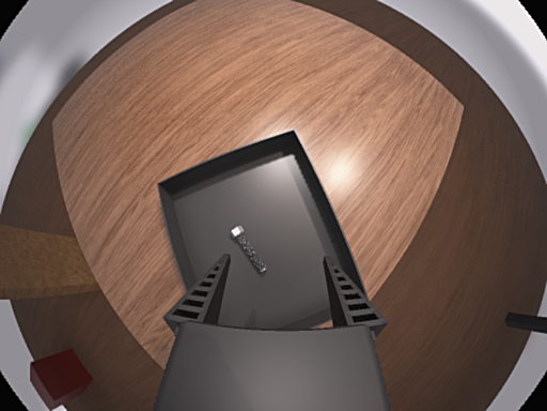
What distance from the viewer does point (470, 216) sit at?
1085 millimetres

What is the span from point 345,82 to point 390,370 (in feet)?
5.403

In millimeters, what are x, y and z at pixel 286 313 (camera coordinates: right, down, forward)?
(18, 148, 245)

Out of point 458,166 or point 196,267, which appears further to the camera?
point 458,166

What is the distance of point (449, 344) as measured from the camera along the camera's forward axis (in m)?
0.867

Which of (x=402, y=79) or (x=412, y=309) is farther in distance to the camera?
(x=412, y=309)

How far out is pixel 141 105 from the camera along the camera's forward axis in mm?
333

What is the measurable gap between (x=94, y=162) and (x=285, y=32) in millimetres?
559

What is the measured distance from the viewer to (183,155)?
11.85 inches

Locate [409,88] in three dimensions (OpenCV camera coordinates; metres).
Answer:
(0.322, -0.277, 0.334)

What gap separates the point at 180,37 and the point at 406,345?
1954mm

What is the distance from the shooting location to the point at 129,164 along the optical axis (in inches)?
11.89

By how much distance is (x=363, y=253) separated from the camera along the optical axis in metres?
0.263

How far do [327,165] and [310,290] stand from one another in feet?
0.606

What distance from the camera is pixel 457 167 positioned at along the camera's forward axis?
3.864ft

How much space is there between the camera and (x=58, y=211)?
3.809 ft

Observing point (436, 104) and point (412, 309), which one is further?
point (412, 309)

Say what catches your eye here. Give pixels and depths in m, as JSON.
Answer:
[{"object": "bolt", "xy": [247, 246], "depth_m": 0.254}, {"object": "tray", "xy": [272, 226], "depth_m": 0.271}]
